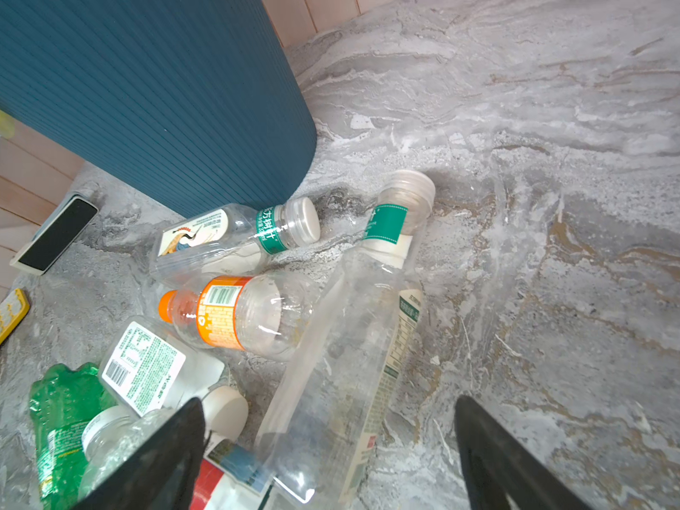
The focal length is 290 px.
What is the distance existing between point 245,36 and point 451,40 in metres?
0.24

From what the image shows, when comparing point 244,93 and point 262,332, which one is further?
point 244,93

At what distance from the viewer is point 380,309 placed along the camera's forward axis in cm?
16.9

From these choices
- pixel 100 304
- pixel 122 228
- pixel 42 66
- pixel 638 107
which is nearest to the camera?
pixel 42 66

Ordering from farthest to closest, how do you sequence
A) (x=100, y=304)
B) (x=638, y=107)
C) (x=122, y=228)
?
(x=122, y=228) > (x=100, y=304) > (x=638, y=107)

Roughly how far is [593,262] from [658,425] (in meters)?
0.08

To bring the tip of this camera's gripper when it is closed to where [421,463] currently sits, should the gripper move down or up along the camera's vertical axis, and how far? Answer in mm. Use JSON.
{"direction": "down", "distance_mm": 70}

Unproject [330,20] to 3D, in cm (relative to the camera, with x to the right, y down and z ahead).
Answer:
(-1.7, -36.6, 46.7)

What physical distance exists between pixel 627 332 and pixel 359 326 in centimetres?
15.1

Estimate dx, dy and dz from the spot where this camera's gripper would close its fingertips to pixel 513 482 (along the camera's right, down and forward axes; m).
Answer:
(0.045, 0.000, -0.027)

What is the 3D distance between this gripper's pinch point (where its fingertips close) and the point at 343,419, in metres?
0.07

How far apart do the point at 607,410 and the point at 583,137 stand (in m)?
0.18

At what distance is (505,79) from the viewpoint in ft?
0.89

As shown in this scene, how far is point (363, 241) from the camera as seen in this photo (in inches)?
8.05

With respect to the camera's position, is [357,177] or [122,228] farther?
[122,228]

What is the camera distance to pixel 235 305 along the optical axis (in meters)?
0.20

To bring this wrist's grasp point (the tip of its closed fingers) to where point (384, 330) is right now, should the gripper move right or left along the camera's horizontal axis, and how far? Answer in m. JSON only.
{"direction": "right", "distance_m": 0.030}

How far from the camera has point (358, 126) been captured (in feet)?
1.06

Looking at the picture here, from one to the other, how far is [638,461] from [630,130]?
0.654 ft

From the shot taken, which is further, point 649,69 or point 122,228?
point 122,228

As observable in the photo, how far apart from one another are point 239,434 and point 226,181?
20.1 centimetres

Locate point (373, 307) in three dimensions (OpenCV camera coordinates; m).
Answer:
(0.019, 0.029, 0.168)

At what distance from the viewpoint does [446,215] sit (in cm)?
23.9

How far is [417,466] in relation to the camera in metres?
0.18

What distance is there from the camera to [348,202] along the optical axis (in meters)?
0.28

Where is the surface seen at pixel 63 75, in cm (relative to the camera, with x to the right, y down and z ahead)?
(-16.4, -10.0, 15.9)

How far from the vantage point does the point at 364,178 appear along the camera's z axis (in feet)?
0.95
